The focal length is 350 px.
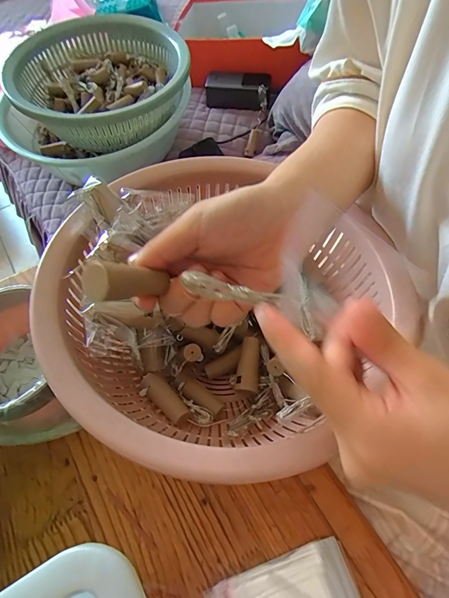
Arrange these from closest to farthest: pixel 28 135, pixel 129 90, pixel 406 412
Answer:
pixel 406 412 → pixel 129 90 → pixel 28 135

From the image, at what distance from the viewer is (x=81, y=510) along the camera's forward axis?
293 mm

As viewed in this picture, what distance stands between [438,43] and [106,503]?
38.2 cm

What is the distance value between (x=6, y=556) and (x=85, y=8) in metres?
0.859

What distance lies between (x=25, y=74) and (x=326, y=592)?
729mm

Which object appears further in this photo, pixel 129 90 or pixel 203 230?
pixel 129 90

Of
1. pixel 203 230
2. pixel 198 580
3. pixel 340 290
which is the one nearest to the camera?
pixel 203 230

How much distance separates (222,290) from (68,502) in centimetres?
24.5

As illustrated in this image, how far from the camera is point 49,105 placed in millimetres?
565

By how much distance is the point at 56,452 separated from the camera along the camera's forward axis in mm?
319

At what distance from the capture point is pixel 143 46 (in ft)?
1.992

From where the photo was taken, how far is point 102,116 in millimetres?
468

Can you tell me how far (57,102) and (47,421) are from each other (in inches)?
20.22

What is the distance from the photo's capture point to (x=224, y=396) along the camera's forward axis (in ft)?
1.090

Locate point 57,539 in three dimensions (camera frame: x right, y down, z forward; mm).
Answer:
(-136, 196, 283)

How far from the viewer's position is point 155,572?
0.885 ft

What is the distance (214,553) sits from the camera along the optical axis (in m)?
0.275

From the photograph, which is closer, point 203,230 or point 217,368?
point 203,230

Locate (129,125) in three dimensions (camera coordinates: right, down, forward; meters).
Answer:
(-0.140, -0.256, 0.515)

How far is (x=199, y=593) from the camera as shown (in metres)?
0.262

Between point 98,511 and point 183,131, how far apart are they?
2.114 ft

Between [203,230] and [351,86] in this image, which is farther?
[351,86]

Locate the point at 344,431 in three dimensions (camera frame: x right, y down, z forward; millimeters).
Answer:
(48, 53, 143)
